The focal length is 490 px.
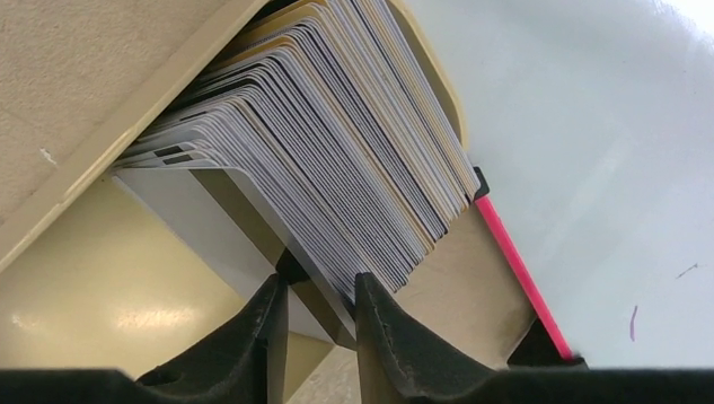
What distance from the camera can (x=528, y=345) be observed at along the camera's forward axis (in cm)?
29.7

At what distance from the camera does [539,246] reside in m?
0.234

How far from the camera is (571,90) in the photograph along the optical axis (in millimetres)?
189

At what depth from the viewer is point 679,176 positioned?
0.208 m

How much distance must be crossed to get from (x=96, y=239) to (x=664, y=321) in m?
0.270

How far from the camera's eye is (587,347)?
0.896 ft

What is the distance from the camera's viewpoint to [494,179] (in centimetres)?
21.3

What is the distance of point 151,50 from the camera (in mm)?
154

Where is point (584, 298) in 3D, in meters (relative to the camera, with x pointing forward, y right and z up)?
(0.252, 0.115, -0.049)

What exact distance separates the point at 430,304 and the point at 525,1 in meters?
0.149

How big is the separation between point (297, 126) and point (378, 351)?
6.5cm

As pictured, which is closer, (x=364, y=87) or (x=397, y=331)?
(x=397, y=331)

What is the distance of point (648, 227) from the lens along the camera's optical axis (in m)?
0.224

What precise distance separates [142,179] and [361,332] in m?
0.085

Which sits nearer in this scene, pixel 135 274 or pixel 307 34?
pixel 307 34

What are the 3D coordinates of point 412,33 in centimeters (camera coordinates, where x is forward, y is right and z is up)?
(15.3, 1.6, 5.1)

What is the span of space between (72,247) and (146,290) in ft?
0.095

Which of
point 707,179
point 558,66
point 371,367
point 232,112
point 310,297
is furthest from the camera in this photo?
point 707,179

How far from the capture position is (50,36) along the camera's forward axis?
138 mm

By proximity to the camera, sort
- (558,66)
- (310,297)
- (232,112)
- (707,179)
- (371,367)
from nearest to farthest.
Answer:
1. (371,367)
2. (232,112)
3. (310,297)
4. (558,66)
5. (707,179)

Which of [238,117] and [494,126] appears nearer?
[238,117]

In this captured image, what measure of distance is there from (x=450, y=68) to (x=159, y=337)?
5.76 inches

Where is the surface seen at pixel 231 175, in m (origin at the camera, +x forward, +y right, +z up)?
(0.124, -0.032, 0.007)
